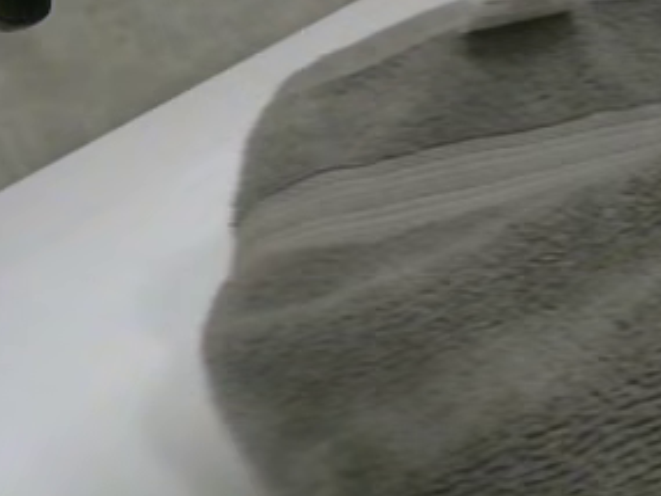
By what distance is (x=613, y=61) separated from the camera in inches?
13.53

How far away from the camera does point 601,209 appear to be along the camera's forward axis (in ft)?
0.765

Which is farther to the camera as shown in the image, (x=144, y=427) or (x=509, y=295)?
(x=144, y=427)

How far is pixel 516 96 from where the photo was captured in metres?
0.345

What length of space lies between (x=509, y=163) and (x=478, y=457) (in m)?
0.151

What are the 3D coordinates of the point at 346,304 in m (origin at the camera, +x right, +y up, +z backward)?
(0.005, -0.017, -0.268)

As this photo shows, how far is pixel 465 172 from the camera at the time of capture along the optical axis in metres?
0.329

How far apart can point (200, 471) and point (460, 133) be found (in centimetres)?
15.4

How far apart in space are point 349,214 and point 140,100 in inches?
16.49

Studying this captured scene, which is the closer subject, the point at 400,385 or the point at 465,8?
the point at 400,385

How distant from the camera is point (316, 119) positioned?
14.19 inches

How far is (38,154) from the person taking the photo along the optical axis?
2.195 feet

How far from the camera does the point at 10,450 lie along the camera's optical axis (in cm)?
34.7

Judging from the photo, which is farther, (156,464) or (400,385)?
(156,464)

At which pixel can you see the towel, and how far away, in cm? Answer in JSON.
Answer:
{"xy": [608, 471], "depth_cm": 18.6}

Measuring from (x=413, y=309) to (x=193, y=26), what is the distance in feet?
1.699

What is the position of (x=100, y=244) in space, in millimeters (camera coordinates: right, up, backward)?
(-123, 2, -496)

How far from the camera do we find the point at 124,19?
684 millimetres
